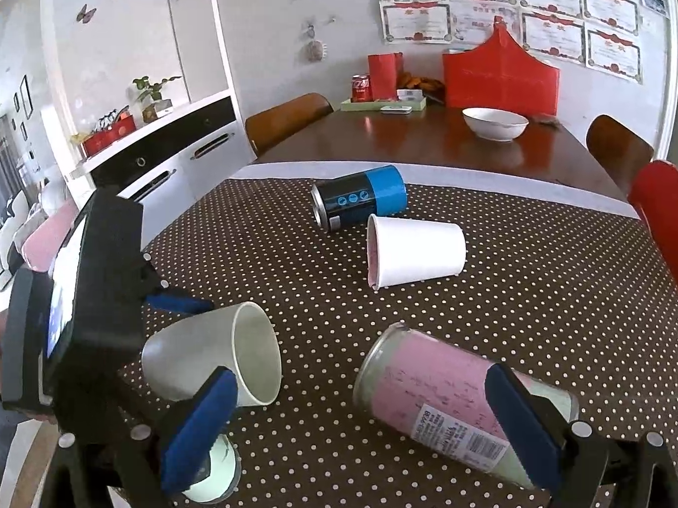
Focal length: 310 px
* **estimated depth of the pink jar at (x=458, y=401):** 155mm
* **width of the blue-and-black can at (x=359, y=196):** 62mm
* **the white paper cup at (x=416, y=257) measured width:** 59mm
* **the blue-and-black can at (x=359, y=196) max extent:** 122mm
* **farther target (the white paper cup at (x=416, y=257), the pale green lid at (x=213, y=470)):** the white paper cup
